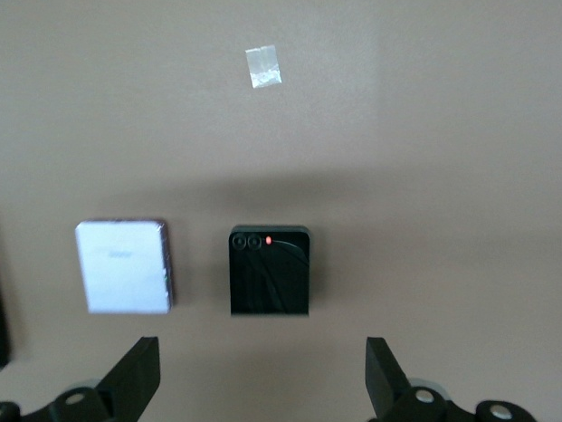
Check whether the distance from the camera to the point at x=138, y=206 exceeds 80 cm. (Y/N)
N
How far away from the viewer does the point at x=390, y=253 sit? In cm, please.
32.1 cm
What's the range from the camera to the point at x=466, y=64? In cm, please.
28.4 cm
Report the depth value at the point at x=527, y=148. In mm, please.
299 mm
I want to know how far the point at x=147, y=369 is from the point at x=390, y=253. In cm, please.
24.1 cm
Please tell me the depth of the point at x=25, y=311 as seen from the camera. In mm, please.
337 mm
